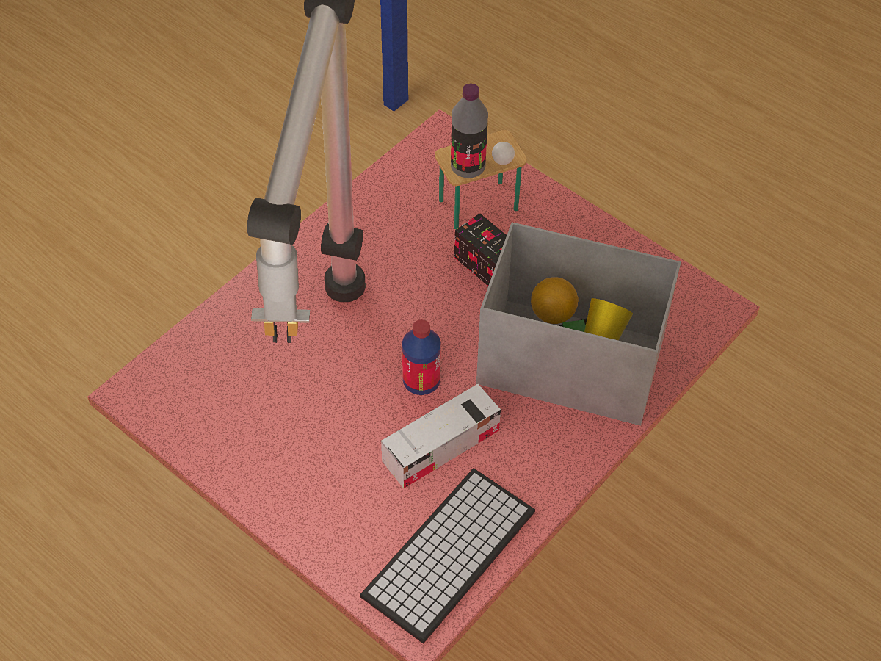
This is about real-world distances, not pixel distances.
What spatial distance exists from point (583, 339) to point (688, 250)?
4.715 ft

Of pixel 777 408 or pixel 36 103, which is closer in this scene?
pixel 777 408

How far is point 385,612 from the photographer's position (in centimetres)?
223.7

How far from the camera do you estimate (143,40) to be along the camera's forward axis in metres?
4.141

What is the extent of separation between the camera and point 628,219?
374.4 cm

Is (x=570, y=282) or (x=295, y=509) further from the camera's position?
(x=570, y=282)

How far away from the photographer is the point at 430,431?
2.376 meters

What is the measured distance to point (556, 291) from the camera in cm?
244.6

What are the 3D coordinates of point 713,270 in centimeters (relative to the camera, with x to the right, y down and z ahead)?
(70.7, -15.5, 364.2)

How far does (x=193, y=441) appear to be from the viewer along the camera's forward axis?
2440mm

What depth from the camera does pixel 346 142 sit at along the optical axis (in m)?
2.330

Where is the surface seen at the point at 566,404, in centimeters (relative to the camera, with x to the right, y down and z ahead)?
(22.2, 13.0, 248.5)

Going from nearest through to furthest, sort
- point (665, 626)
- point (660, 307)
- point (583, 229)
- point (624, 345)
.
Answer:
point (624, 345) < point (660, 307) < point (583, 229) < point (665, 626)

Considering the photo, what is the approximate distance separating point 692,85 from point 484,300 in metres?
1.933

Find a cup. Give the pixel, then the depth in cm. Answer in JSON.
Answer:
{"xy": [606, 319], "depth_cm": 240.2}

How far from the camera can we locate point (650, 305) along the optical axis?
2515 millimetres

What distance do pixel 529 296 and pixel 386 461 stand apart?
17.06 inches

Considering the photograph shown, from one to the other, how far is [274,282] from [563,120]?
202.8 centimetres

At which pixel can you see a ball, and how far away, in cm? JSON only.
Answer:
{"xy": [503, 153], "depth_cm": 261.7}
